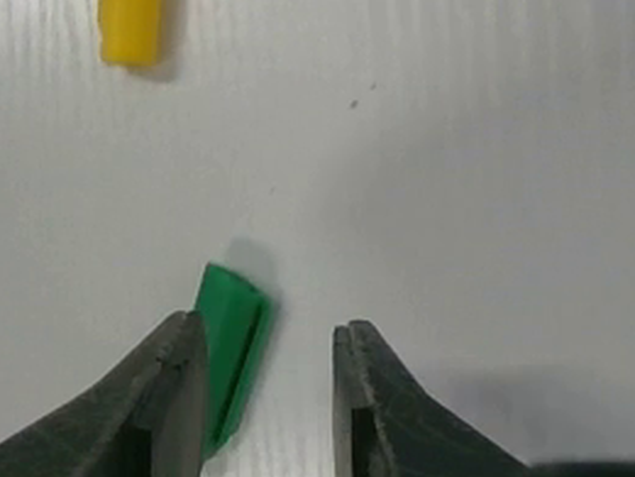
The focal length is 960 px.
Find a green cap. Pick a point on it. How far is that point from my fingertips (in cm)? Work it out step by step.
Where the fingertips would meet: pixel (286, 329), depth ≈ 14.9 cm
Green cap: pixel (230, 338), depth ≈ 18.4 cm
Forward = object depth − fingertip depth = 18.4 − 14.9 = 3.5 cm
Right of the fingertips ≈ -1.1 cm
Down from the fingertips ≈ 0.6 cm
Distance = √(forward² + right² + down²) = √(3.5² + (-1.1)² + 0.6²) = 3.7 cm
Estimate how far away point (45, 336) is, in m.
0.203
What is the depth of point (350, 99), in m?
0.184
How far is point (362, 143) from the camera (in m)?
0.184
